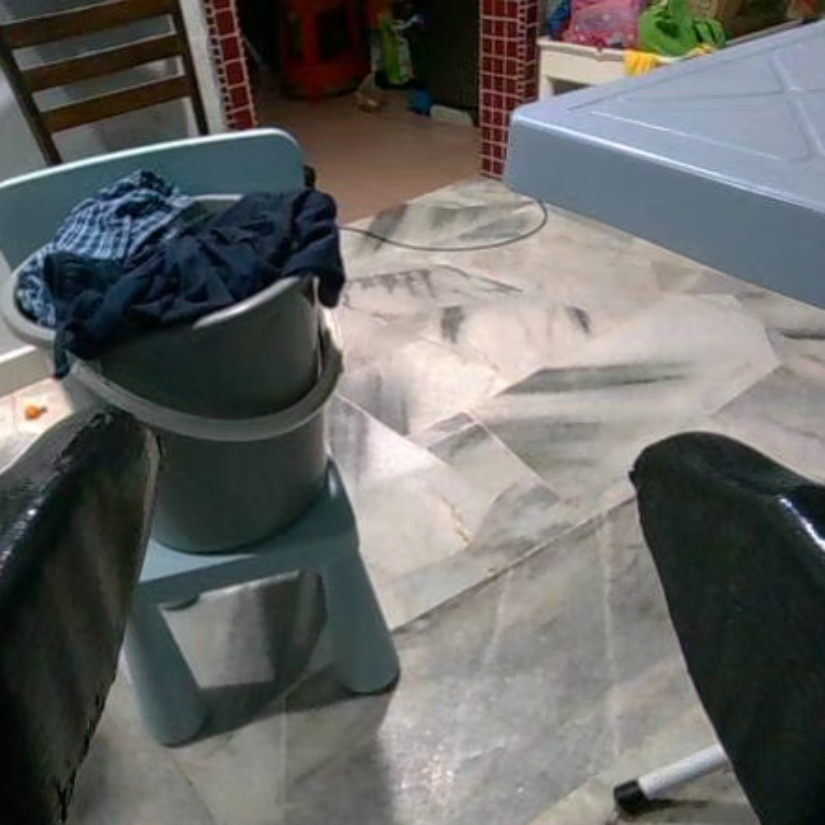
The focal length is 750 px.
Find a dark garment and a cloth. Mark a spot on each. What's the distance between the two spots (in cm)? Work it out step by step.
Dark garment: pixel (269, 237), depth ≈ 74.0 cm
Cloth: pixel (136, 209), depth ≈ 79.7 cm
Gap across the image ≈ 15.3 cm
Depth gap = 79.7 - 74.0 = 5.7 cm
Total distance = √(gap across the image² + depth gap²) = √(15.3² + 5.7²) = 16.3 cm
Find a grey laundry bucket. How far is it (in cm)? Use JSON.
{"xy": [244, 405], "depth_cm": 69.9}
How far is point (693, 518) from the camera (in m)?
0.087
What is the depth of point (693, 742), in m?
0.898
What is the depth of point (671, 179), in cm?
37.2
